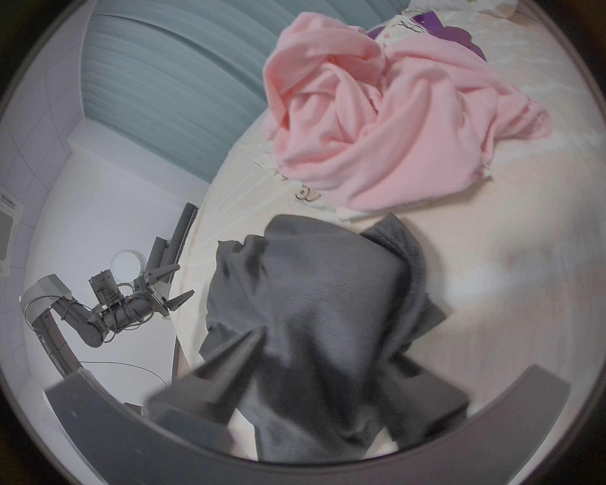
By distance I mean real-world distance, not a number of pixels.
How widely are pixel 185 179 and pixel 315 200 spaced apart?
2803 millimetres

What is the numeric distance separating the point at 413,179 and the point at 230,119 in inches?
74.66

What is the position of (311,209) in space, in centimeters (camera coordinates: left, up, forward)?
(-1.0, 3.7, 17.9)

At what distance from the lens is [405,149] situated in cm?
7.3

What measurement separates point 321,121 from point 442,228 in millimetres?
105

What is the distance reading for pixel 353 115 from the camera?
0.082 metres

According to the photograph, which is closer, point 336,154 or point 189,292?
point 336,154

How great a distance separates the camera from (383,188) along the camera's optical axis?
9.0 centimetres

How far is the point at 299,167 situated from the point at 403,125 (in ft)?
0.243

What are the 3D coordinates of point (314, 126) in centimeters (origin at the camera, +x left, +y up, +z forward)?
(-0.9, 8.1, 9.9)

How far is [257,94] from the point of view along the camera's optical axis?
1066mm

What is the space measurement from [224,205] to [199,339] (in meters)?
0.394

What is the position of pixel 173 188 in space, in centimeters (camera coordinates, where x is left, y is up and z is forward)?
(192.9, 81.9, 198.0)

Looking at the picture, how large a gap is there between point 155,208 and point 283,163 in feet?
9.077

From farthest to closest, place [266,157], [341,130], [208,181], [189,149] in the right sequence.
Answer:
[208,181]
[189,149]
[266,157]
[341,130]

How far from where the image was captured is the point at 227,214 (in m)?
0.432

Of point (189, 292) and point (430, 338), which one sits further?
point (189, 292)

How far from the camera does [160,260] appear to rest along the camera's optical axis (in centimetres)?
181.9

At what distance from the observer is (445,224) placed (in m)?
0.082

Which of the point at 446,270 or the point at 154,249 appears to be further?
the point at 154,249

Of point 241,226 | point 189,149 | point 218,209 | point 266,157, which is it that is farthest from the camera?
point 189,149

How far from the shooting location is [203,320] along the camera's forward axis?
304 millimetres

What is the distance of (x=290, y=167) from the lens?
0.398 feet
